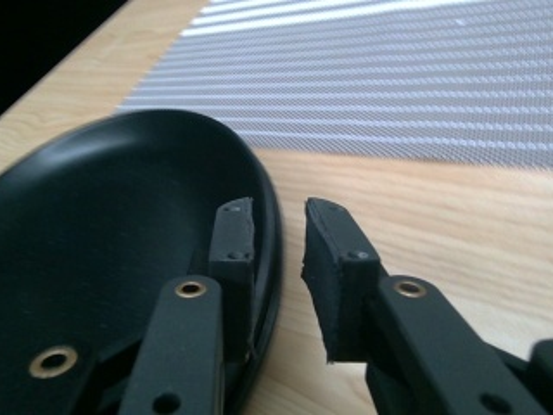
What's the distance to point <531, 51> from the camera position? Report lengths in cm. 21.9 cm.
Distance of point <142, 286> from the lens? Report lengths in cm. 19.1 cm.
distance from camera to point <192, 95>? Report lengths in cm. 30.5 cm.
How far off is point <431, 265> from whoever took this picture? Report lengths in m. 0.160 m.
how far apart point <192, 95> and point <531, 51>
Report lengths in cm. 22.7 cm.
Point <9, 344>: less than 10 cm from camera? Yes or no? No.
